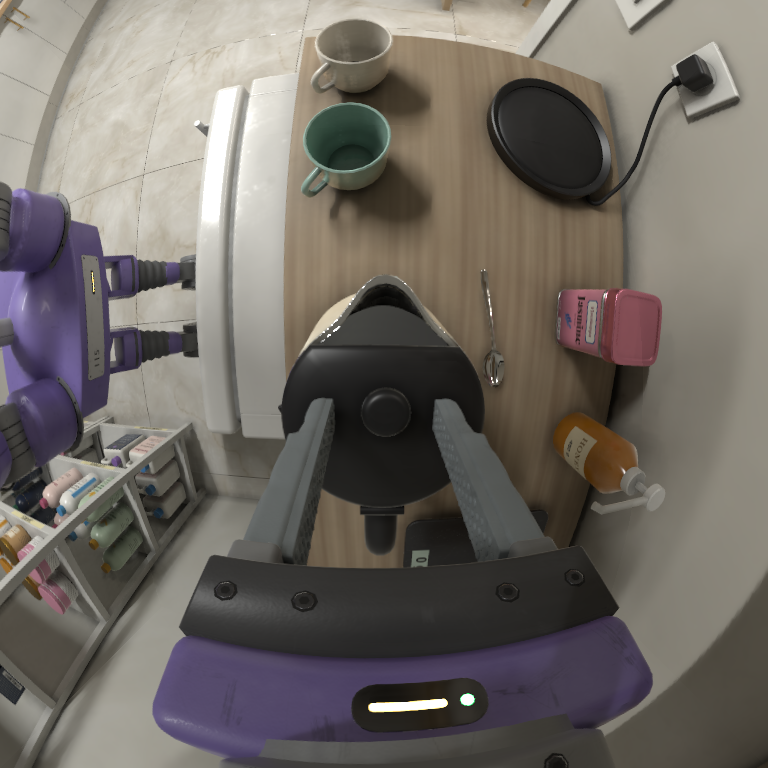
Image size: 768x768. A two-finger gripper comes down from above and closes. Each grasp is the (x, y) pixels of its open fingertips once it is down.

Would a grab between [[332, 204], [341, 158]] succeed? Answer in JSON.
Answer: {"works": true}

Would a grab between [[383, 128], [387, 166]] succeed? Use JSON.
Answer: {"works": false, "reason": "too_narrow"}

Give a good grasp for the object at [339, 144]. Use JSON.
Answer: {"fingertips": [[304, 163], [392, 162]]}

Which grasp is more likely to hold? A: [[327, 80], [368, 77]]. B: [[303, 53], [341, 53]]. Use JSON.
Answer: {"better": "B", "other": "too_narrow"}

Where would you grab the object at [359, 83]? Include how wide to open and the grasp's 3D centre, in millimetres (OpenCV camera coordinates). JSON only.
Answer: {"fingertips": [[308, 83], [389, 76]], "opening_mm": 90, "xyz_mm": [-39, -337, 251]}

